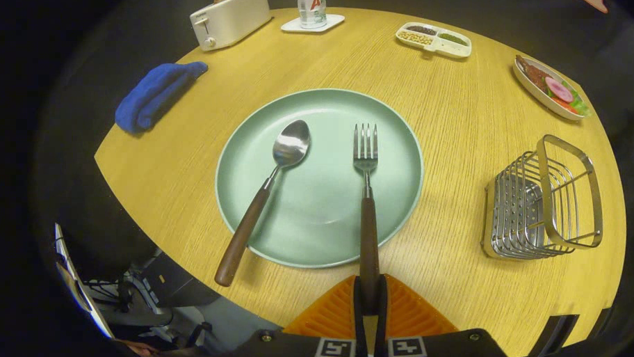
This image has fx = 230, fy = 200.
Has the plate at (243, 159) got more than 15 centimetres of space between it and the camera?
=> Yes.
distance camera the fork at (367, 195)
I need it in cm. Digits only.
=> 19.6
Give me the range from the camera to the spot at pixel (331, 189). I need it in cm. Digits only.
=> 22.1
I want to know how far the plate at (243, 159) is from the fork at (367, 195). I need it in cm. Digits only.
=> 14.6
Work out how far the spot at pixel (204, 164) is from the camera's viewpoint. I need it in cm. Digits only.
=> 27.9
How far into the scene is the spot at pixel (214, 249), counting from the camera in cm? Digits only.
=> 21.9
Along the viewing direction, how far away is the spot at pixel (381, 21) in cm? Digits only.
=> 43.8
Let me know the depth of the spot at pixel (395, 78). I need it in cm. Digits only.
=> 30.1
